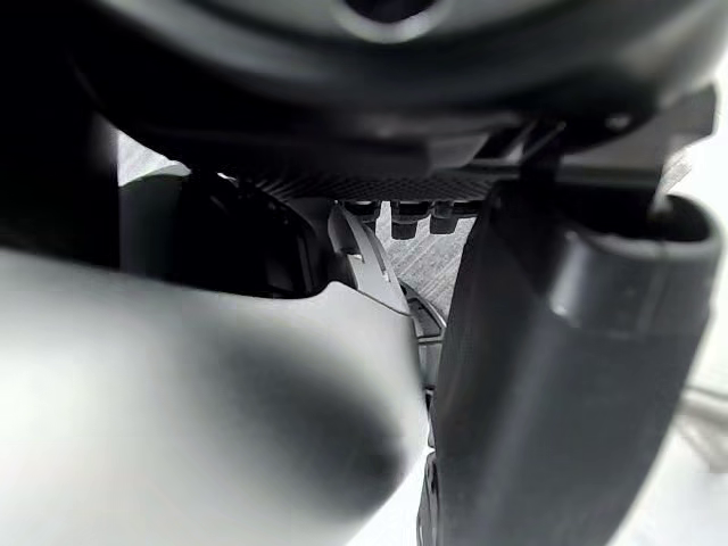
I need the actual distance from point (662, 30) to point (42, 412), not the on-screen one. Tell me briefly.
~9.5 centimeters
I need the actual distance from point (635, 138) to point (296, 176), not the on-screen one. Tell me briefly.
~6.1 centimeters
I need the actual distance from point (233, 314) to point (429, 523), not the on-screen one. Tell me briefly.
~7.3 centimeters
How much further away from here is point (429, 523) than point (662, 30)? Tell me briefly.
5.0 centimeters.
